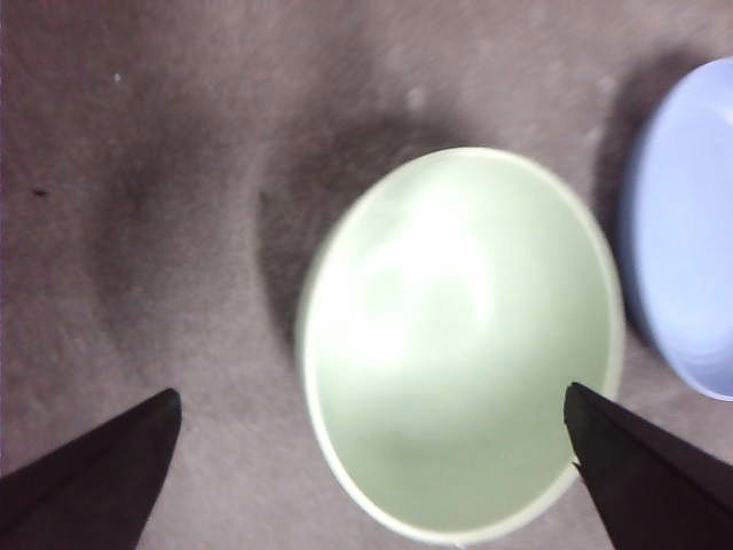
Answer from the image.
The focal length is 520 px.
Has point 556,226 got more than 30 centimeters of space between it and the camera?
no

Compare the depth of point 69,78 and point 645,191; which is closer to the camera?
point 69,78

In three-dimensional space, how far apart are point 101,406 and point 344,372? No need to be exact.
9 centimeters

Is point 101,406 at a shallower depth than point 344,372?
yes

